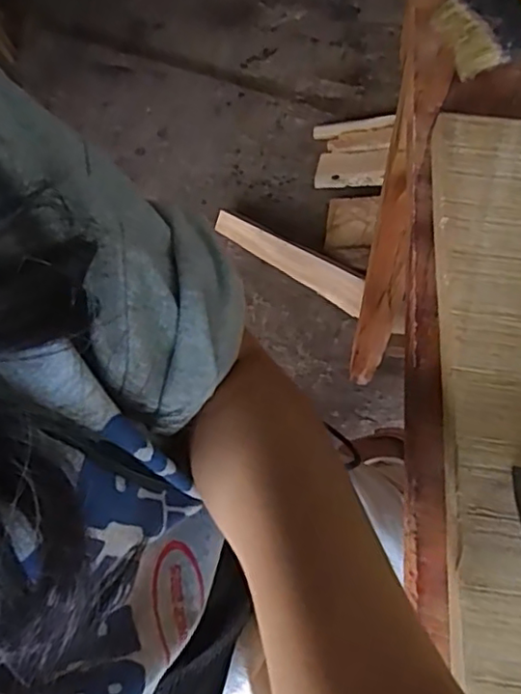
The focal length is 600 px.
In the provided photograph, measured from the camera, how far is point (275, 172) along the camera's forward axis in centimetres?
136.8

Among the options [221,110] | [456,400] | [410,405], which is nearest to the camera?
[456,400]

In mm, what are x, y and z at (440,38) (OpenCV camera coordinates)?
(104, -180, 325)

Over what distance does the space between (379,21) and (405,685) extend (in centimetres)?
163.7

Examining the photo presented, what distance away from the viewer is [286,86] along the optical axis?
1447 millimetres

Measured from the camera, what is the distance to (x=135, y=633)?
344 mm

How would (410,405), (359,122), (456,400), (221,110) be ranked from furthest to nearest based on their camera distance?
(221,110) > (359,122) > (410,405) > (456,400)

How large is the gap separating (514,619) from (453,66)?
277 mm

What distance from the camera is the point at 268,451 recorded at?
0.795 ft

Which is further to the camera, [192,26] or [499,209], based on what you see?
[192,26]

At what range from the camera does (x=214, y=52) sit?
156.1 cm

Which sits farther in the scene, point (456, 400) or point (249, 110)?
point (249, 110)

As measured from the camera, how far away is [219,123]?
4.759ft

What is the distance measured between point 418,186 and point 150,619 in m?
0.276

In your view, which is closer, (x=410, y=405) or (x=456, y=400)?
(x=456, y=400)

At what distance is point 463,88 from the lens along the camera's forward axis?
31.9 centimetres

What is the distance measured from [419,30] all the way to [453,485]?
25.9 centimetres

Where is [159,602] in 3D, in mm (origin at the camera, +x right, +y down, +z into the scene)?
(-55, 141, 361)

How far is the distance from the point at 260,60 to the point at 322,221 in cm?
51.9

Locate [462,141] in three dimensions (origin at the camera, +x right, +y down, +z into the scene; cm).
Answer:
(9.9, -10.1, 27.8)

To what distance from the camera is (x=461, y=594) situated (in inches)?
8.59

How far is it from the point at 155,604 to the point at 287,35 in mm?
1492

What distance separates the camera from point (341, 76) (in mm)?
1447
